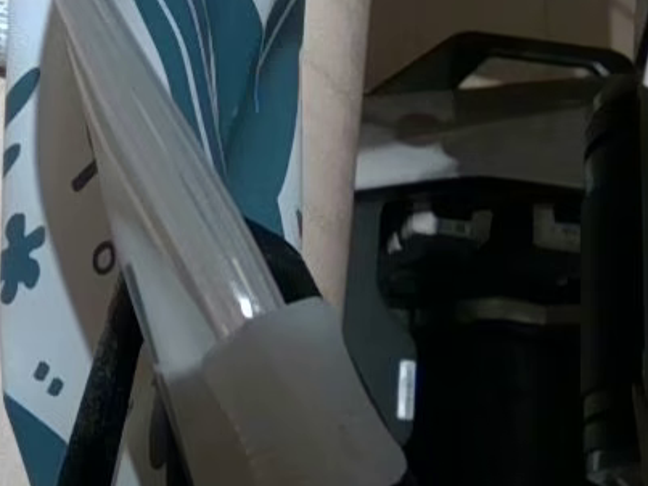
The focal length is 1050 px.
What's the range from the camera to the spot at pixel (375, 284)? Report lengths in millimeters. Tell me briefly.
About 825 mm.
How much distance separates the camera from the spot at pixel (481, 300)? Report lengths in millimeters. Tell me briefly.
The depth is 841 mm.
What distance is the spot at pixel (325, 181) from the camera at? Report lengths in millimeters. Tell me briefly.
The camera is 233 mm from the spot at pixel (325, 181).
